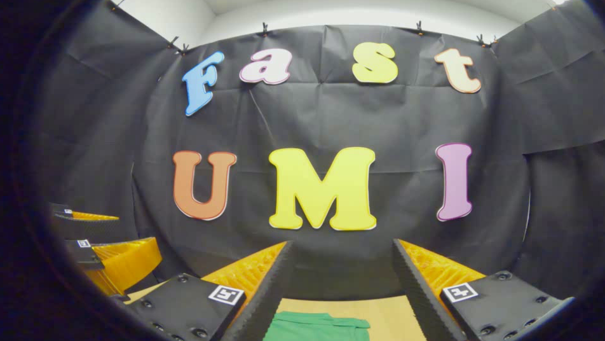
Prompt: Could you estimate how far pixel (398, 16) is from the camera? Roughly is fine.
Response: Approximately 73 cm.

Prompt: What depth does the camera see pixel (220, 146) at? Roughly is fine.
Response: Close to 69 cm.

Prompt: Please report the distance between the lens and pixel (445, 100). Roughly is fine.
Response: I'd say 61 cm.

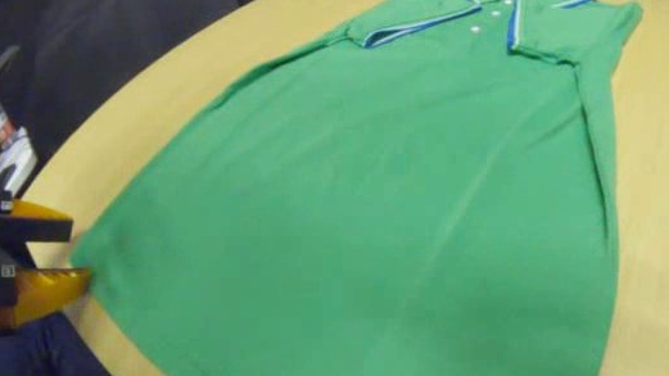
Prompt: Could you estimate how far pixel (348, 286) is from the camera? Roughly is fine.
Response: Approximately 21 cm.

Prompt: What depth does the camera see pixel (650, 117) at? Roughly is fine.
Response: Close to 23 cm.

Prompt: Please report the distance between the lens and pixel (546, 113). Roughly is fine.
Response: I'd say 26 cm.

